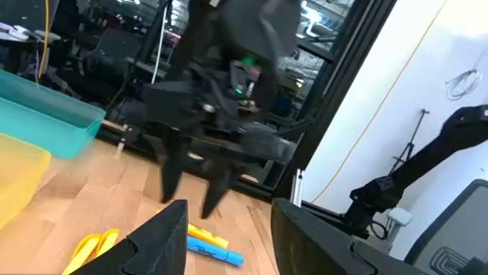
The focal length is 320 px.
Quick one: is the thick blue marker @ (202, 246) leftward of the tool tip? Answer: Yes
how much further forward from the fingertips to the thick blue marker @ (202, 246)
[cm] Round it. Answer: 30 cm
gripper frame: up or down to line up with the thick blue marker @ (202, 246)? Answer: Down
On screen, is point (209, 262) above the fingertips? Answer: No
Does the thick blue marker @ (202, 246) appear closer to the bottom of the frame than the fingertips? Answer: Yes
